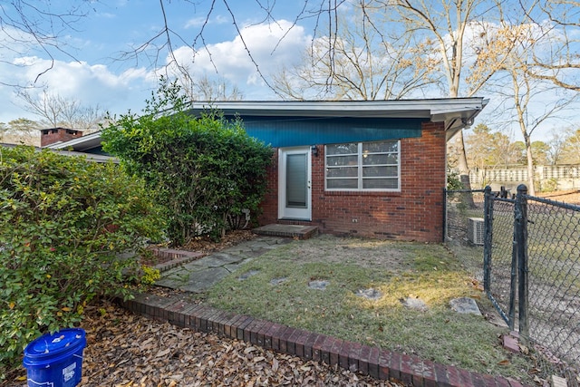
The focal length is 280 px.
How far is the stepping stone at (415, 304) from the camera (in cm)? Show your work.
Edges: (400, 300), (427, 306)
True size ≈ 26.9 cm
Size in pixels = sqrt((427 - 400)^2 + (306 - 300)^2) = 28 px
Distance = focal length * true size / size in pixels = 280 * 26.9 / 28 = 269.0 cm
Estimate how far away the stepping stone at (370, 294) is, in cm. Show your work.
Edges: (356, 291), (381, 296)
True size ≈ 26.6 cm
Size in pixels = sqrt((381 - 356)^2 + (296 - 291)^2) = 25 px
Distance = focal length * true size / size in pixels = 280 * 26.6 / 25 = 297.9 cm
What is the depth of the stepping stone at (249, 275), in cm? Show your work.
Edges: (237, 279), (258, 270)
True size ≈ 29.7 cm
Size in pixels = sqrt((258 - 237)^2 + (279 - 270)^2) = 23 px
Distance = focal length * true size / size in pixels = 280 * 29.7 / 23 = 361.6 cm
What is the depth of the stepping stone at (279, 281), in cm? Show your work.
Edges: (269, 283), (287, 278)
True size ≈ 22.3 cm
Size in pixels = sqrt((287 - 269)^2 + (283 - 278)^2) = 19 px
Distance = focal length * true size / size in pixels = 280 * 22.3 / 19 = 328.6 cm
